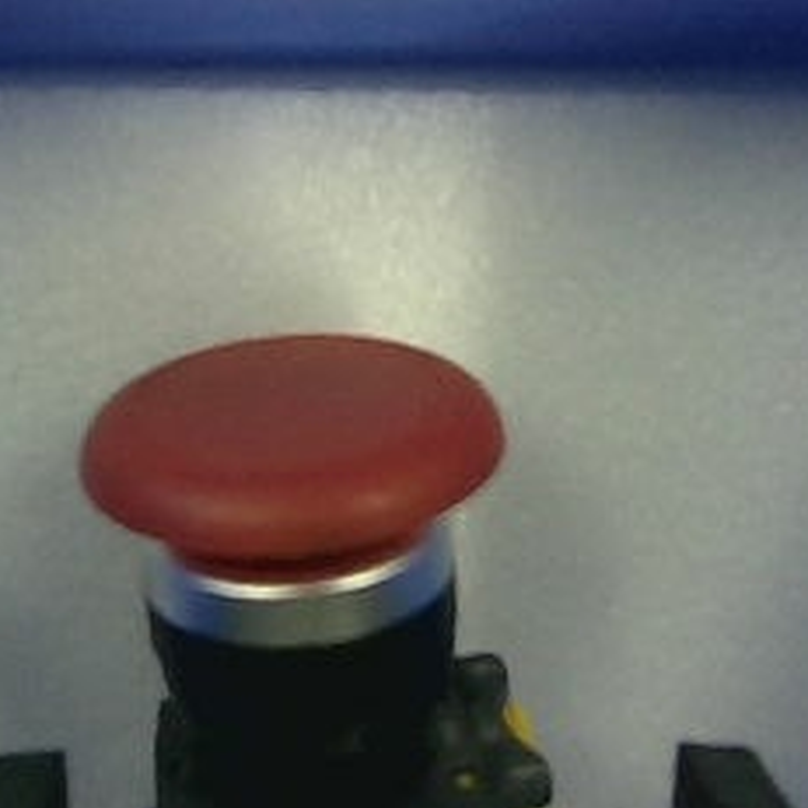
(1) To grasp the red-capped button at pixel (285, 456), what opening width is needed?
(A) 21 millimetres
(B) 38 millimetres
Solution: (B)
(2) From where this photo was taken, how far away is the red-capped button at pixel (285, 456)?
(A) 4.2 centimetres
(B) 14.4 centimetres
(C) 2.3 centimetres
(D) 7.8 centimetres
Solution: (B)
